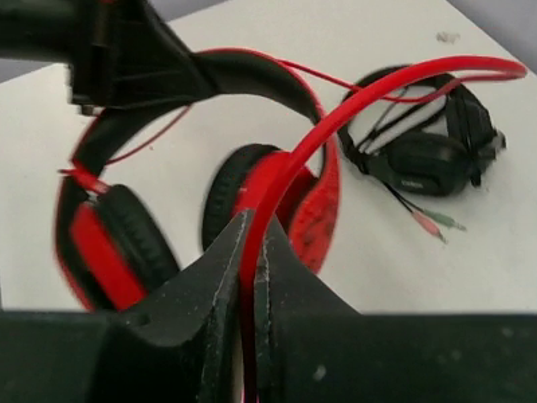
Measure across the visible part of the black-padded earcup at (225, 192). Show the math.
Physical size ≈ 5.5 cm
Edges: (201, 227), (259, 144)
Size in the image = √((259 − 201)² + (227 − 144)²) = 101 px
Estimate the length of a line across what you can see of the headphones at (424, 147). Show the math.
Physical size ≈ 14.8 cm
Edges: (360, 171), (492, 124)
Size in the image = √((492 − 360)² + (171 − 124)²) = 140 px
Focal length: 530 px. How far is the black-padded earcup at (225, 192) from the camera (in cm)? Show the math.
Depth = focal length × physical size ÷ size in the image = 530 × 5.5 ÷ 101 = 28.9 cm
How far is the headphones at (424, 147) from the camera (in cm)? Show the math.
Depth = focal length × physical size ÷ size in the image = 530 × 14.8 ÷ 140 = 56.0 cm
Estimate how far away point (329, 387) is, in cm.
3.2
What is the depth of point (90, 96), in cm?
32.8
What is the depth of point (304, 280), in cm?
9.4
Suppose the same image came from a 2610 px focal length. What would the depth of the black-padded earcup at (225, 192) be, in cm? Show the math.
Depth = focal length × physical size ÷ size in the image = 2610 × 5.5 ÷ 101 = 142.1 cm
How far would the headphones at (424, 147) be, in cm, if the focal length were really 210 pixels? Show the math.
Depth = focal length × physical size ÷ size in the image = 210 × 14.8 ÷ 140 = 22.2 cm
